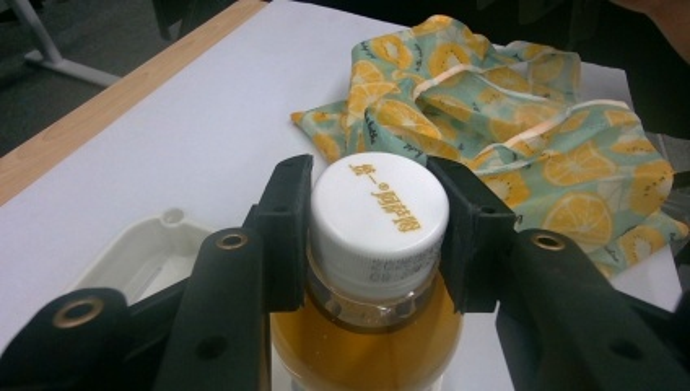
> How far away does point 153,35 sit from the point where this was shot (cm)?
about 172.9 centimetres
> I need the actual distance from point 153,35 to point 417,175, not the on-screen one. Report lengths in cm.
about 205.3 centimetres
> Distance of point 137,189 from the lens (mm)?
about 289 millimetres
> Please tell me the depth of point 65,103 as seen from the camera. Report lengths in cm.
about 135.4 centimetres
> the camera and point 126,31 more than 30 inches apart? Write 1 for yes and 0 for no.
1
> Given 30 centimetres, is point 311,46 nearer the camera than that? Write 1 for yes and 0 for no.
0
